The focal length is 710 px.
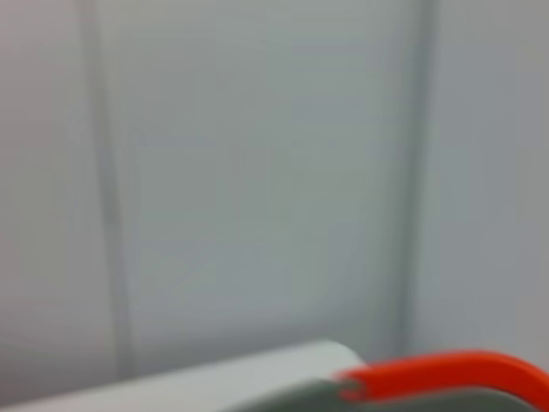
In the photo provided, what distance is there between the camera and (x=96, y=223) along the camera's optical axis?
732 millimetres

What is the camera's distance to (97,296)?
0.76 m

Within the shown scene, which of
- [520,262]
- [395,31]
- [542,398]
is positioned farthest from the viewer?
[395,31]

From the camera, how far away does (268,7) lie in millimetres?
703

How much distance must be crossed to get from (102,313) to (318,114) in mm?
316

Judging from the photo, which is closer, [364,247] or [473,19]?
[473,19]

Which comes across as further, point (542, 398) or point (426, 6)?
point (426, 6)

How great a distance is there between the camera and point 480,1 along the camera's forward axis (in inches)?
26.12

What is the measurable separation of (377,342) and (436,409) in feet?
1.37

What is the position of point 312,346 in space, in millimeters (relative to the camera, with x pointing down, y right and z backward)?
(164, 44, -823)

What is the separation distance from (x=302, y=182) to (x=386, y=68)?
155 mm

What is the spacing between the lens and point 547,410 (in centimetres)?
46.3

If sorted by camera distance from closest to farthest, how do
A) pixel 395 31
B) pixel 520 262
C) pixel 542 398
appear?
1. pixel 542 398
2. pixel 520 262
3. pixel 395 31

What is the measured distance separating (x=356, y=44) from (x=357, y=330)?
0.36m

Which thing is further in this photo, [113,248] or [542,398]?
[113,248]

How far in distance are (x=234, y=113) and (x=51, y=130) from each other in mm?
178

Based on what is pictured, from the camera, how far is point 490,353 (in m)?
0.50

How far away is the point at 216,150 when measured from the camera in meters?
0.74

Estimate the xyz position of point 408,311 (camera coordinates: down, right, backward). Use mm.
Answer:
(131, 167, -878)

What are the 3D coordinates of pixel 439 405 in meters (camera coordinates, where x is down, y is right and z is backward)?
(0.140, 0.116, -0.498)

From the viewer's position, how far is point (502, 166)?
66.7 centimetres

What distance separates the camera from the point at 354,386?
46.3 centimetres

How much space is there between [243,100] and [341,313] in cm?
30.7
